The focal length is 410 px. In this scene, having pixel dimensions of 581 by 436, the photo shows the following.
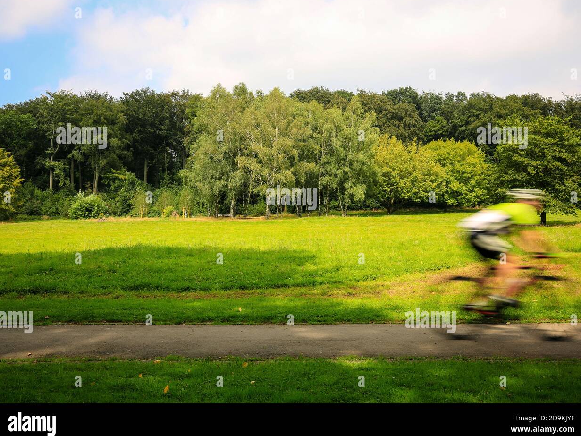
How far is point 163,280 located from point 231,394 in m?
10.9

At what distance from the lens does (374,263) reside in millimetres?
17861

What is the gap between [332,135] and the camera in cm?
6635

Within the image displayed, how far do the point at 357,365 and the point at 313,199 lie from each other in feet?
219

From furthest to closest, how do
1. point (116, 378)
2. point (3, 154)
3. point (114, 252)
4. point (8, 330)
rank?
point (3, 154)
point (114, 252)
point (8, 330)
point (116, 378)

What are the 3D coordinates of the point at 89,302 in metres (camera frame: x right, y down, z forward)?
(-6.57, 2.74, 13.42)

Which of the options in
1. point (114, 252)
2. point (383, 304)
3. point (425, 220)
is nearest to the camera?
point (383, 304)

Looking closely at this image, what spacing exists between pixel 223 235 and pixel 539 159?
2974 centimetres

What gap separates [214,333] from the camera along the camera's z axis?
9.73m

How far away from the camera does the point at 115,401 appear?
5737 millimetres

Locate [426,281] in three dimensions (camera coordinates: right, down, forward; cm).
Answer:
(519, 240, 1562)

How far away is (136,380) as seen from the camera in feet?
21.2

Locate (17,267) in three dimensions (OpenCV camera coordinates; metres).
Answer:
(-11.66, 2.10, 17.58)

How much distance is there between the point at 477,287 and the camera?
9.22 metres

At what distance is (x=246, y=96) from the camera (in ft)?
240

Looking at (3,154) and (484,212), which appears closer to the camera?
(484,212)

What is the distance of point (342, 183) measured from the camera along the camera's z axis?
67695 millimetres

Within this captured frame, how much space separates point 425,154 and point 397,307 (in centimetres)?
7201

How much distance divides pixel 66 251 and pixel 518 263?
19.8 meters

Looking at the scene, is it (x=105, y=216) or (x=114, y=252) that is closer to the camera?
(x=114, y=252)

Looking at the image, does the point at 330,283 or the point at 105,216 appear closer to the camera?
the point at 330,283

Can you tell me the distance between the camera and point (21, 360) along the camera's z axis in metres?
7.90

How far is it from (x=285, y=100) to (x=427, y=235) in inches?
1672
